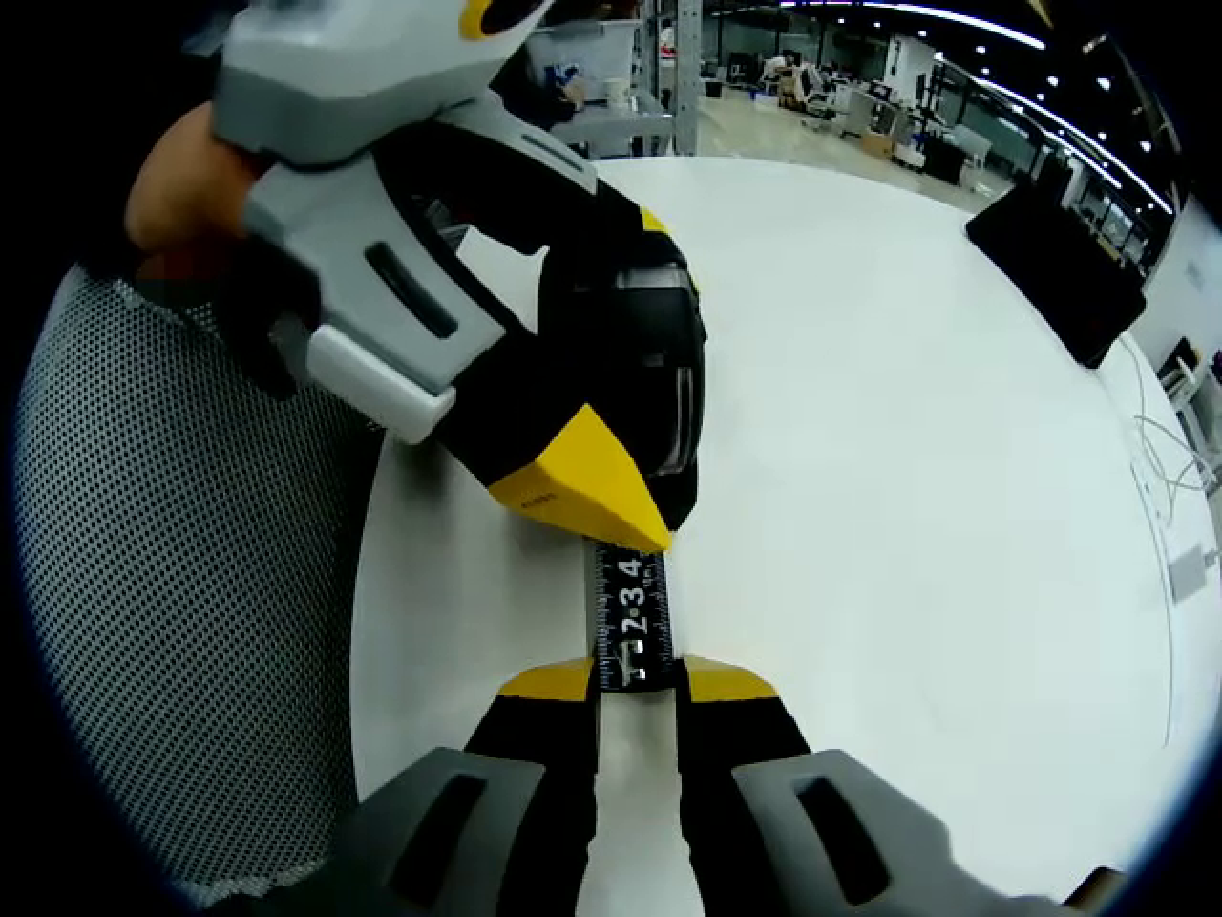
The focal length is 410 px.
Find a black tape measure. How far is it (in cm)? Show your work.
Location: (634, 648)
Opposite edges: (596, 619), (668, 615)
Size in pixels = √((668 − 596)² + (619 − 615)²) = 72 px
True size ≈ 2.2 cm
Distance = focal length × true size ÷ size in pixels = 410 × 2.2 ÷ 72 = 12.5 cm
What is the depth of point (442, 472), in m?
0.165
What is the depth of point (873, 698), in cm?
11.0
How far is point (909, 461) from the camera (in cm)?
15.7
